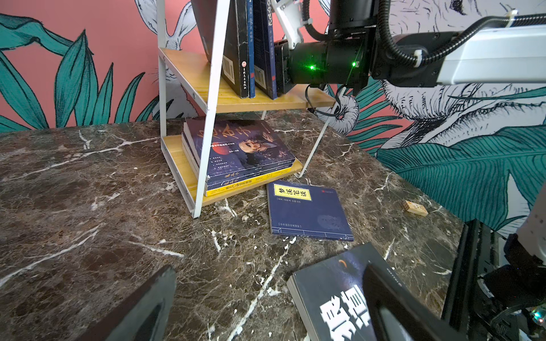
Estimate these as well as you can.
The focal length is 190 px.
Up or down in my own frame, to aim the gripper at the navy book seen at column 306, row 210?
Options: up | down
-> down
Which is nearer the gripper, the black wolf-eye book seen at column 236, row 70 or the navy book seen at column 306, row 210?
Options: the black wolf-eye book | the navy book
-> the black wolf-eye book
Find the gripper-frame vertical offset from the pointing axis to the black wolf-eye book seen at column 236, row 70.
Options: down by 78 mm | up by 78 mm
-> up by 78 mm
